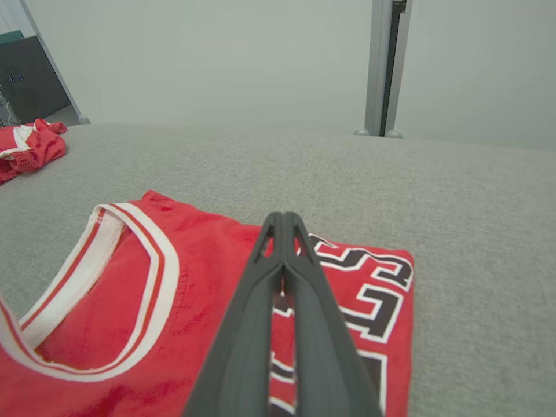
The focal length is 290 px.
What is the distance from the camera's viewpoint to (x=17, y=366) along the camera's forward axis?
0.379 ft

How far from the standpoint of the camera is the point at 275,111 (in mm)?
687

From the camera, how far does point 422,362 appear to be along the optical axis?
139mm

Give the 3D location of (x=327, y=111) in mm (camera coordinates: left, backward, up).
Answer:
(-112, -635, 222)

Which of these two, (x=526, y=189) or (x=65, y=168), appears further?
(x=65, y=168)

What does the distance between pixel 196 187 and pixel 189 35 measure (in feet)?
1.78

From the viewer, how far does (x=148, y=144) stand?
1.316 ft

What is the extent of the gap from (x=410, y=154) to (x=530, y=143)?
0.41 m

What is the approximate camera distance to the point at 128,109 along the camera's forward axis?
0.89 meters

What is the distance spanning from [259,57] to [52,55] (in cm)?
73.1

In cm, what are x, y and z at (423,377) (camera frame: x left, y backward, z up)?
(-7.1, -13.5, -8.3)

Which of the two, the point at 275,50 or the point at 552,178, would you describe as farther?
the point at 275,50

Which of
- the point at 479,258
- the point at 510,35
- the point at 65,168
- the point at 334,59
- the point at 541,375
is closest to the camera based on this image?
the point at 541,375

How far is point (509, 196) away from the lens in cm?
22.8

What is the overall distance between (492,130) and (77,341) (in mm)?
684

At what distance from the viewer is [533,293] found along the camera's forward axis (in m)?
0.16

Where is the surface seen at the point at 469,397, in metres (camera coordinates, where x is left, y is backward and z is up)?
(-0.089, -0.126, -0.088)

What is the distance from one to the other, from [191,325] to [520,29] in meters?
0.62

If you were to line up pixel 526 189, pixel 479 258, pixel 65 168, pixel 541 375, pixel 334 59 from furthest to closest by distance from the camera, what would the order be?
pixel 334 59 → pixel 65 168 → pixel 526 189 → pixel 479 258 → pixel 541 375

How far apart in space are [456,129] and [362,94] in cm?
20.1

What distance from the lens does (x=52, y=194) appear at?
0.32 m

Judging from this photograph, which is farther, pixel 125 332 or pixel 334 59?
pixel 334 59

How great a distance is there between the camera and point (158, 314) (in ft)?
0.49
